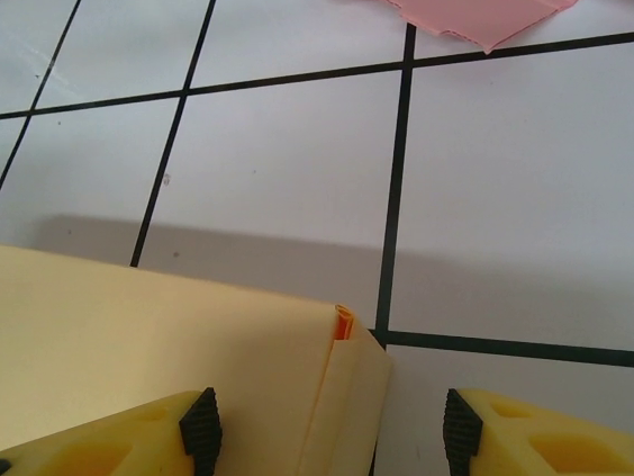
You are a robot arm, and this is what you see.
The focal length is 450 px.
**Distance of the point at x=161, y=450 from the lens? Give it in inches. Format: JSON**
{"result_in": 2.6}

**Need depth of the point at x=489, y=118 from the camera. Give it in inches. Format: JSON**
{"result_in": 5.7}

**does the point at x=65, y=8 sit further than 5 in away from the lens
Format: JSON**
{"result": true}

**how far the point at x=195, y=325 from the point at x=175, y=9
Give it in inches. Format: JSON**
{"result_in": 7.4}

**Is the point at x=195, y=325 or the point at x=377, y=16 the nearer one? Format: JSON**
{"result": "point at x=195, y=325"}

